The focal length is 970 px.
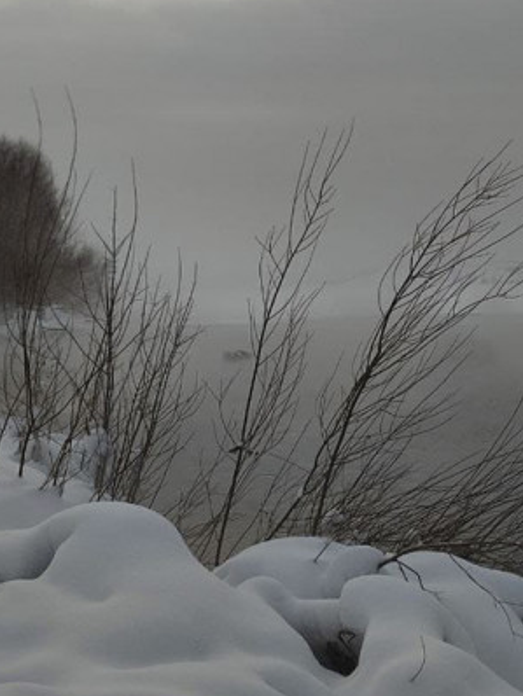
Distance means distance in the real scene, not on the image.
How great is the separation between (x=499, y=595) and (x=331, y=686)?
3.49 feet

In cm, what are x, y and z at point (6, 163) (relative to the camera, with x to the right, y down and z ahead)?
(-775, -563, 2958)

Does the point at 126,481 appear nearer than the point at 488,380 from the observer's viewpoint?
Yes

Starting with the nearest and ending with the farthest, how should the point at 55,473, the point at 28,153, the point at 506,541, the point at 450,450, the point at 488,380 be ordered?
the point at 55,473, the point at 506,541, the point at 450,450, the point at 488,380, the point at 28,153

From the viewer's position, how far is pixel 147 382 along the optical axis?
160 inches

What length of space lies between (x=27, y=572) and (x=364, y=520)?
1.96 m

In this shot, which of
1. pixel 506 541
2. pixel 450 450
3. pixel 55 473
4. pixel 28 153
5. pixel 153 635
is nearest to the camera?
pixel 153 635

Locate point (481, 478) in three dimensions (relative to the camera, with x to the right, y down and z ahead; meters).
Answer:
(0.96, 0.56, 4.24)

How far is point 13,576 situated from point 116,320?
159cm

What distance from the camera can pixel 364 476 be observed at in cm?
425

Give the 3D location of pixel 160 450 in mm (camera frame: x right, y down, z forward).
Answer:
(-440, 440, 4371)

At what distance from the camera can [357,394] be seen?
388 cm

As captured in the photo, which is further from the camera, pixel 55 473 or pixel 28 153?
pixel 28 153

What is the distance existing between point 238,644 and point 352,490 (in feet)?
6.99

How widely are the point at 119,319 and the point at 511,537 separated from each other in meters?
1.99

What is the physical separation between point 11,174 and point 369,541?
23969 mm

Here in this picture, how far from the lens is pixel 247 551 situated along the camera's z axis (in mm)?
3204

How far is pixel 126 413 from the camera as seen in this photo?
4086 millimetres

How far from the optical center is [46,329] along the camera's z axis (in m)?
3.91

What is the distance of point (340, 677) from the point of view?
7.72 feet

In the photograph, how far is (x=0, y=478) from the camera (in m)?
3.37

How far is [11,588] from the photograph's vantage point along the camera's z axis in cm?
236

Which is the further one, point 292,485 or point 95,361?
point 292,485
